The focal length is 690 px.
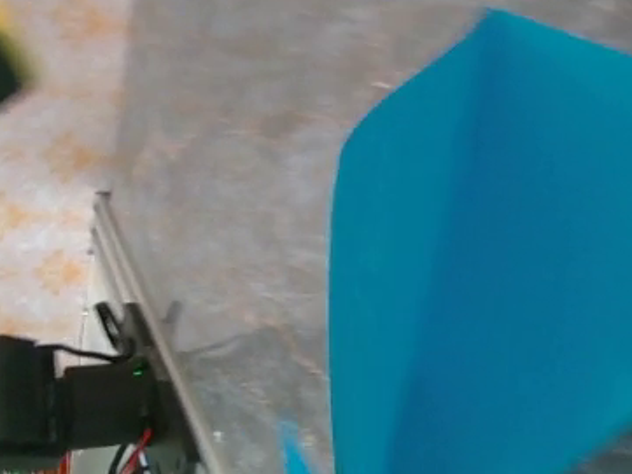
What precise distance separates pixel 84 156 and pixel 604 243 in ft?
2.230

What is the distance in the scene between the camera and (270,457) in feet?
1.127

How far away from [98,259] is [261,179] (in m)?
0.446

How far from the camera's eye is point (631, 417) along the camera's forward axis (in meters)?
0.154

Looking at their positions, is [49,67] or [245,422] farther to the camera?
[49,67]

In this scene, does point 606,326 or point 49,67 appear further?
point 49,67

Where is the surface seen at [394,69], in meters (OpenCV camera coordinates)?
(0.029, -0.061, 0.251)

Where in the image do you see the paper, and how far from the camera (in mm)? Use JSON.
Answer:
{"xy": [568, 285], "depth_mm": 158}

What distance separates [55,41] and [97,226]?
196 millimetres

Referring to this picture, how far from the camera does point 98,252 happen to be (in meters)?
0.751

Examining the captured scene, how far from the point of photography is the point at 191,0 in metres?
0.476

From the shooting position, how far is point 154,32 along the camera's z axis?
0.563 meters

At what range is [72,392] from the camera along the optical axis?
19.19 inches

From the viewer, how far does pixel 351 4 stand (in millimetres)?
280

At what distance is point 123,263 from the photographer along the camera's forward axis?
648 mm

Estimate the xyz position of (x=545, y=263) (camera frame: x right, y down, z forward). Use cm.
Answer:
(5.5, 0.6, 16.2)

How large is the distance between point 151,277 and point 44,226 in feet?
0.878

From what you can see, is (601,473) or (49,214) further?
(49,214)
